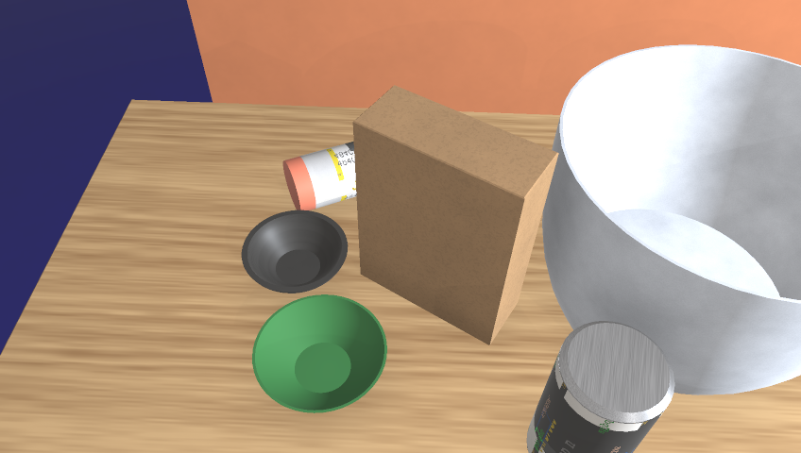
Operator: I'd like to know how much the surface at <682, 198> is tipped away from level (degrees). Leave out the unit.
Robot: 66
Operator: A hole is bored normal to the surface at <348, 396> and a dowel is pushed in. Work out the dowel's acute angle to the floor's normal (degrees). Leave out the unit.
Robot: 47
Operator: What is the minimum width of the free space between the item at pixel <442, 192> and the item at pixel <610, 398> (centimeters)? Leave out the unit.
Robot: 7
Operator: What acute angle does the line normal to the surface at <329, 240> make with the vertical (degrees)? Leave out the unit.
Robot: 50
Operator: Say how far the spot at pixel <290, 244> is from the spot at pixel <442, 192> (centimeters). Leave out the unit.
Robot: 19
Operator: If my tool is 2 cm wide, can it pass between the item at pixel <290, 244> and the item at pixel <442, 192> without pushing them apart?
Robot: No
